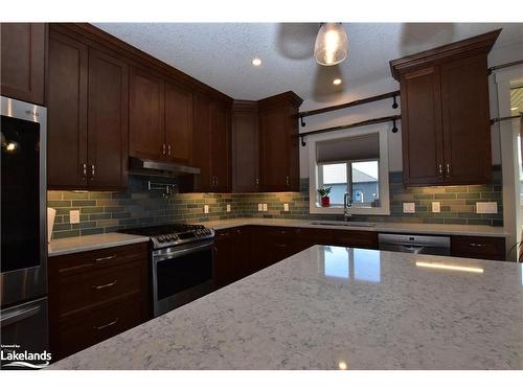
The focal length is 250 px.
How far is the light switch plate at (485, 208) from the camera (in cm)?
238.5
